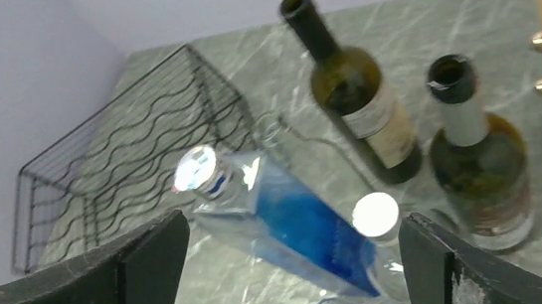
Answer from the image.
Q: Sideways adjustment for the blue bottle in m?
A: 0.030 m left
Q: how far ahead along the gripper direction is the blue bottle
Measure in m.
A: about 0.090 m
